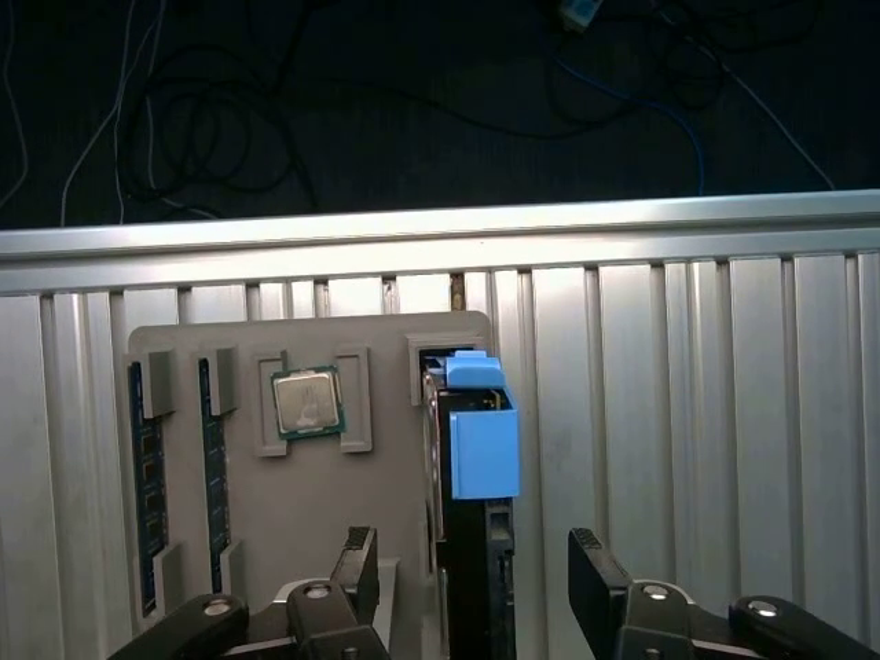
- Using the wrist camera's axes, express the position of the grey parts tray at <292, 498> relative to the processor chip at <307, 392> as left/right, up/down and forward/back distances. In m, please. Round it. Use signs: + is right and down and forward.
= -0.01, 0.06, 0.01
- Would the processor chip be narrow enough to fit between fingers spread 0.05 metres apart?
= Yes.
